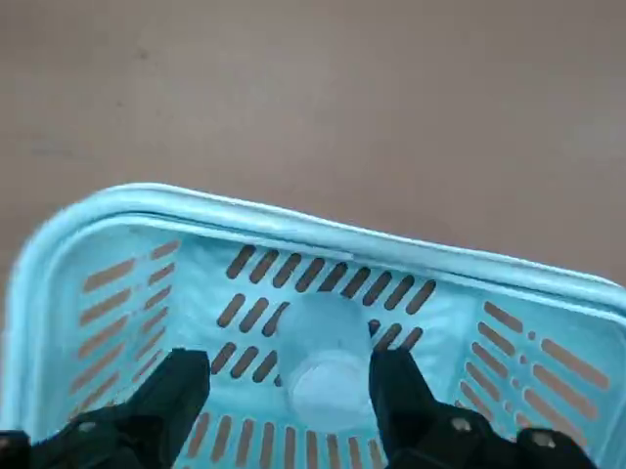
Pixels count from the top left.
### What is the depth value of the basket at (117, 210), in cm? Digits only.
13.6

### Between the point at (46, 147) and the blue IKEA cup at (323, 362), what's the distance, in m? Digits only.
0.247

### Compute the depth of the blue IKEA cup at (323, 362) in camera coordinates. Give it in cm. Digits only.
20.9

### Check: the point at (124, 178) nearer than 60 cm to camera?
yes

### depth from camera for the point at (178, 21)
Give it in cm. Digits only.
26.0

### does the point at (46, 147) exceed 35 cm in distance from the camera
no

